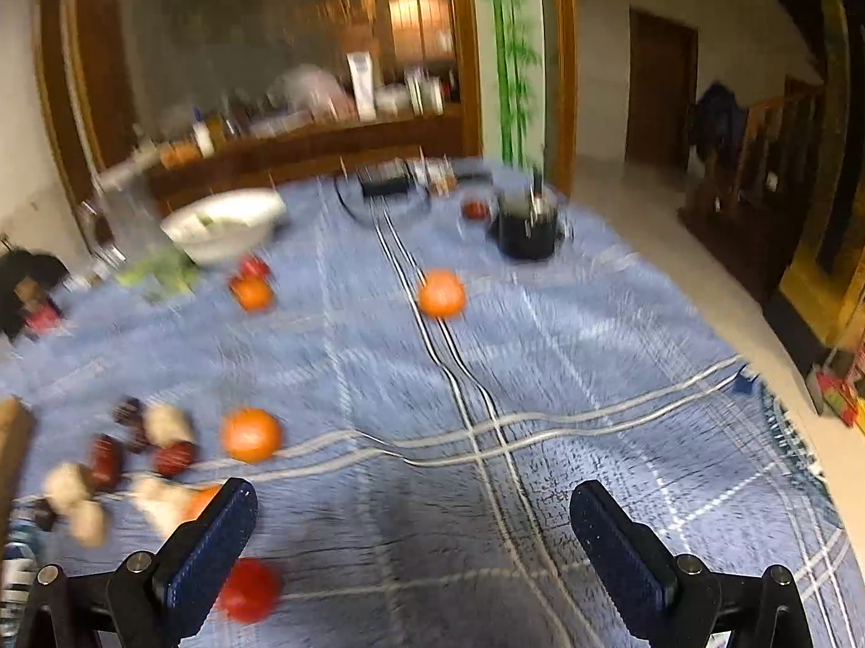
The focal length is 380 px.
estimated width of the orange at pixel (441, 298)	3.5 centimeters
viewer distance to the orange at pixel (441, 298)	27.7 centimeters
